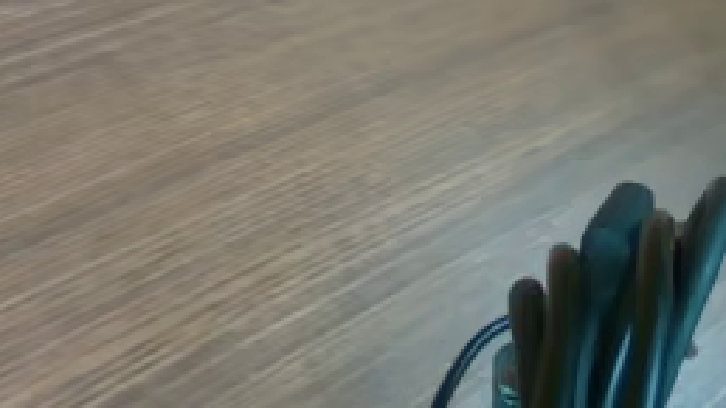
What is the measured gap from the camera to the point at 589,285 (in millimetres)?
89

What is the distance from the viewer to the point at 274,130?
1.110ft

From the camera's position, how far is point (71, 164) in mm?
310

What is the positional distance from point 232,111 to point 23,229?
0.257ft

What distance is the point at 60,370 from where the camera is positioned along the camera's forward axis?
0.279 meters

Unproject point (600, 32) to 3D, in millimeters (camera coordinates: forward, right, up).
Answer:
(416, 109, 79)

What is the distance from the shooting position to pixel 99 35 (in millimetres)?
335

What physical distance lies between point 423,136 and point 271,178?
63 millimetres

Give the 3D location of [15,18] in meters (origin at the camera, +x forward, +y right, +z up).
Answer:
(0.329, -0.106, 0.057)

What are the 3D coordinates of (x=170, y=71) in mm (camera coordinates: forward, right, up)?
(336, -61, 43)

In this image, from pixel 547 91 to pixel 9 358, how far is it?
0.226 metres

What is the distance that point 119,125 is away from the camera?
1.054 feet

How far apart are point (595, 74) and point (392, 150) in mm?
112

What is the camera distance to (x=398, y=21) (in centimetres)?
37.9

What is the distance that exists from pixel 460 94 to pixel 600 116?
0.066 metres

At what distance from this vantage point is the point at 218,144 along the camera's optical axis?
12.92 inches

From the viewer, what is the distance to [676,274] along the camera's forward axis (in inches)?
3.42
